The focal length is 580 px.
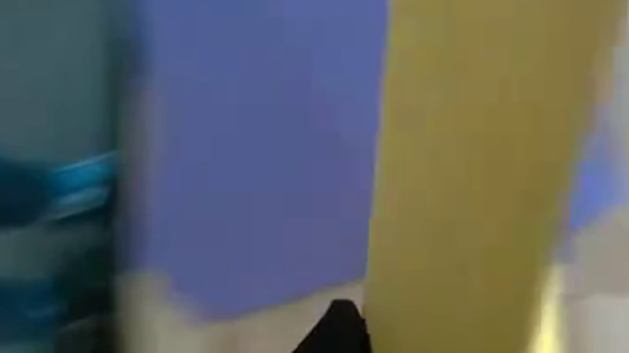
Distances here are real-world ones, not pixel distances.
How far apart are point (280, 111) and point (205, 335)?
0.137m

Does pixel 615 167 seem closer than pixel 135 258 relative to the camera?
Yes

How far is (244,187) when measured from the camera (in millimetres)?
339

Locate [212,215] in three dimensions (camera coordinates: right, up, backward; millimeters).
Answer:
(-60, -24, -341)

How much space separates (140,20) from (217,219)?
0.147 metres

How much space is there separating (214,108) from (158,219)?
0.246 ft

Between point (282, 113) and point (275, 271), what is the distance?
9.2cm

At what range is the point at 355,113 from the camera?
1.085 ft

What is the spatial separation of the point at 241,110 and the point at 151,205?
7.9 cm

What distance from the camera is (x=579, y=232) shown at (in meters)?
0.283

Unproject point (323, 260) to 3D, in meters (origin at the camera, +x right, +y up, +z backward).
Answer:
(0.005, -0.046, -0.316)

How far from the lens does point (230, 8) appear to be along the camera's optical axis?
0.370 metres

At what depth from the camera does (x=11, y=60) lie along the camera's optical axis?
1.422 metres

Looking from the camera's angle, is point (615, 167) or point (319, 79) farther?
point (319, 79)

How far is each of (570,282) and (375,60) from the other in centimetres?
15.8

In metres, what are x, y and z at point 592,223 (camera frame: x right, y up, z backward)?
(0.136, -0.023, -0.282)

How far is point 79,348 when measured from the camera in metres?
0.289

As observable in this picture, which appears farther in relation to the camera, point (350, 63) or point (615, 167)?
point (350, 63)

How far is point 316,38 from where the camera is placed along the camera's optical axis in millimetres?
349

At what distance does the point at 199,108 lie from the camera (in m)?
0.359

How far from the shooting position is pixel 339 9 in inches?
13.74
